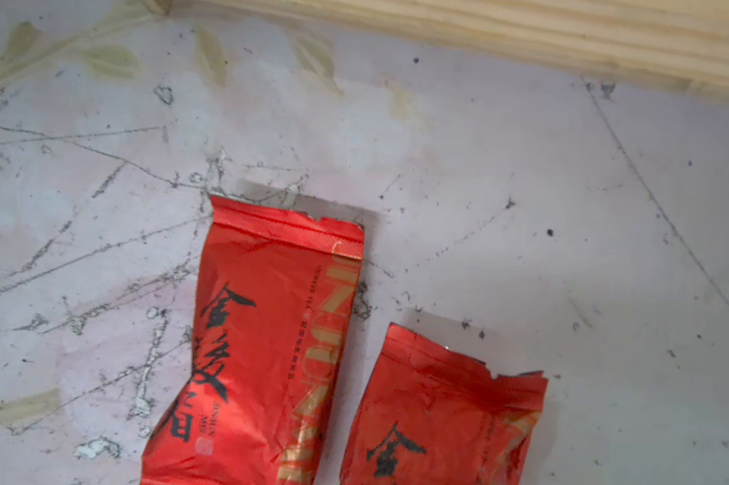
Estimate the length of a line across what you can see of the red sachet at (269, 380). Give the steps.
True span ≈ 4.4 cm
Edges: (192, 360), (331, 397)
Apparent span = √((331 − 192)² + (397 − 360)²) = 144 px
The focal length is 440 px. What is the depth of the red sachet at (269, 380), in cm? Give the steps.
Depth = focal length × true span ÷ apparent span = 440 × 4.4 ÷ 144 = 13.4 cm
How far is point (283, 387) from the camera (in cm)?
13.7
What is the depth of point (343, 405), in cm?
15.4
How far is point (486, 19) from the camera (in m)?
0.138
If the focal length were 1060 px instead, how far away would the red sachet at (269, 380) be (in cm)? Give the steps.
Depth = focal length × true span ÷ apparent span = 1060 × 4.4 ÷ 144 = 32.4 cm
